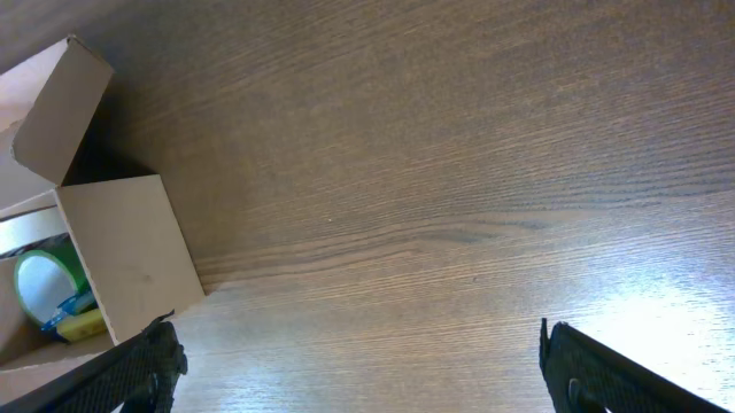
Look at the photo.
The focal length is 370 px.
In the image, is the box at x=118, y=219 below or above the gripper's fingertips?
above
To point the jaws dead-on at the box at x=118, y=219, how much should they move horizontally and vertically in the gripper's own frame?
left: 0.210 m; down: 0.071 m
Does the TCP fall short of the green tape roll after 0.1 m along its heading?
yes
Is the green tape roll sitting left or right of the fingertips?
left
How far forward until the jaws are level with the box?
0.207 m
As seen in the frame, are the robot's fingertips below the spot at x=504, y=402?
no
